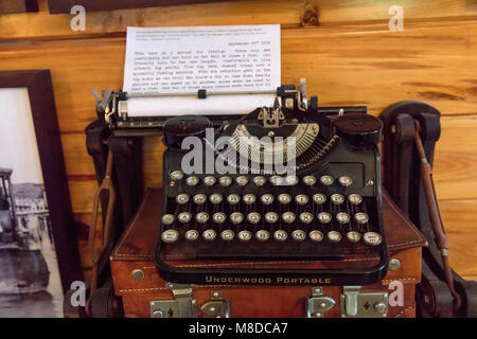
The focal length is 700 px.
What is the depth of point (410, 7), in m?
0.994
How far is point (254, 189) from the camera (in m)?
0.878
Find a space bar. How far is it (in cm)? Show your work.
Pixel: (270, 255)
Endpoints: (196, 254), (343, 256)
Size in the image = √((343 - 196)² + (256 - 254)²) = 147 px
Actual size ≈ 17.5 cm
Distance from the camera = focal length × actual size / size in the image = 700 × 17.5 / 147 = 83.3 cm
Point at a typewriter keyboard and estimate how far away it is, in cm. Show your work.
Pixel: (269, 217)
Endpoints: (163, 213), (375, 219)
Size in the image = √((375 - 163)² + (219 - 213)²) = 212 px
Actual size ≈ 26.0 cm
Distance from the camera = focal length × actual size / size in the image = 700 × 26.0 / 212 = 85.8 cm
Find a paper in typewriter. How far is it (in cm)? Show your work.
Pixel: (201, 69)
Endpoints: (124, 74), (279, 64)
Size in the image = √((279 - 124)² + (74 - 64)²) = 155 px
Actual size ≈ 22.0 cm
Distance from the camera = focal length × actual size / size in the image = 700 × 22.0 / 155 = 99.4 cm
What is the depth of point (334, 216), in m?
0.856
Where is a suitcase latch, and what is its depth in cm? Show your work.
Pixel: (176, 303)
Endpoints: (151, 311), (194, 299)
Size in the image = √((194 - 151)² + (311 - 299)²) = 45 px
Actual size ≈ 5.8 cm
Distance from the camera = focal length × actual size / size in the image = 700 × 5.8 / 45 = 90.2 cm
